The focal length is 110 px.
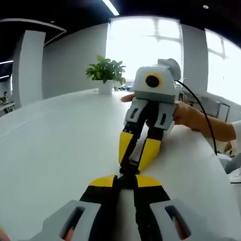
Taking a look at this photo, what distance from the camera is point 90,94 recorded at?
3.048 ft

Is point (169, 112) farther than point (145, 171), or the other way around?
point (169, 112)

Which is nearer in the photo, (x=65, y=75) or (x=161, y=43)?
(x=161, y=43)

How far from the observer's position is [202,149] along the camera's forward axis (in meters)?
0.17

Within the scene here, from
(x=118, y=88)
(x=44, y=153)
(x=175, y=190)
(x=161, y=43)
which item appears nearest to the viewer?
(x=175, y=190)

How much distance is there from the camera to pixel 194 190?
0.292 ft

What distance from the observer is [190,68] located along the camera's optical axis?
1.71 metres

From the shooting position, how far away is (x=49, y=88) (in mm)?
2647

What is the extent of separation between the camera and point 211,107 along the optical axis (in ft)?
5.66

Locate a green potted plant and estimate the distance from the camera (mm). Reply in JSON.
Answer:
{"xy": [105, 71], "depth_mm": 865}

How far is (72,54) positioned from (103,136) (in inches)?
117.58

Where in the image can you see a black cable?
[206, 116]

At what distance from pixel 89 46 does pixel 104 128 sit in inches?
109.46

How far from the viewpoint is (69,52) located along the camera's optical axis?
2.22 meters

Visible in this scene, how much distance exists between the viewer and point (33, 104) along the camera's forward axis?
64.4 centimetres

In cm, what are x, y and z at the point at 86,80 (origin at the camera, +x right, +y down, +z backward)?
(-85.5, -101.7, -245.7)

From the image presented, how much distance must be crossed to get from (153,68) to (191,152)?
167mm

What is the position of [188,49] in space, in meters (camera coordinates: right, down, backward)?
(1.468, -1.573, -1.549)

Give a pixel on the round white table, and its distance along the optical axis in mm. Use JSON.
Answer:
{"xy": [42, 150], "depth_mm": 158}

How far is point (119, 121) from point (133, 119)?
13.5 cm
